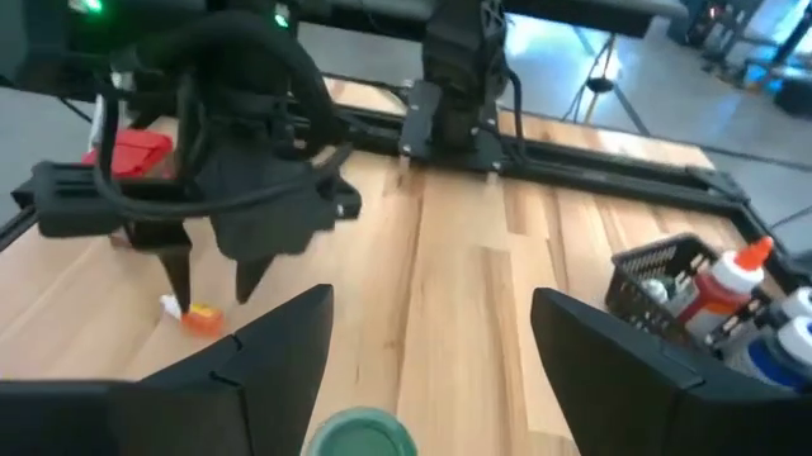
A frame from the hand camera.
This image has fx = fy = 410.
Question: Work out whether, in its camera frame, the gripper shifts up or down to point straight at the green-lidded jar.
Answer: Down.

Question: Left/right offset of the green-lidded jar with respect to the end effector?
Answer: 2.7cm to the left.

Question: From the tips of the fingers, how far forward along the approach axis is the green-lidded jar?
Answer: 3.2cm.

